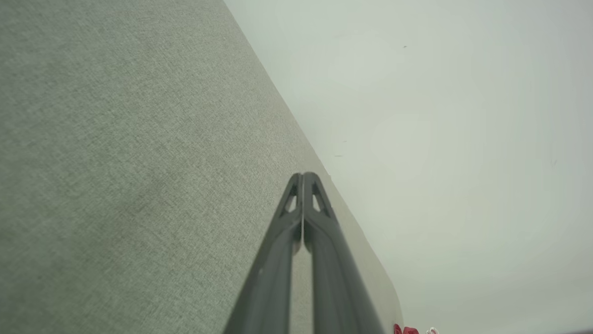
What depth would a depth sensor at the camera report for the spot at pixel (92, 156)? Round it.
6 inches
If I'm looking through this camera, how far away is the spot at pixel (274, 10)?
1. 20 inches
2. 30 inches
1
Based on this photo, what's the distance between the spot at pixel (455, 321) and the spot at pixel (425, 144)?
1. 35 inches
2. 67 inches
1
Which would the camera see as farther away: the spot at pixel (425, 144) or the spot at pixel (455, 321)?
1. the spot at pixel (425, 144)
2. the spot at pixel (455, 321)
2
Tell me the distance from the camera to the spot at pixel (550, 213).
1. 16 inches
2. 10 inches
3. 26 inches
3
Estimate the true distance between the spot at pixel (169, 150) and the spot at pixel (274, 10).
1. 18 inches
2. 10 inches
1
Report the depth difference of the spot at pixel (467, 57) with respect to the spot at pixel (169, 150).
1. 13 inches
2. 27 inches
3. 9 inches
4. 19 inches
1
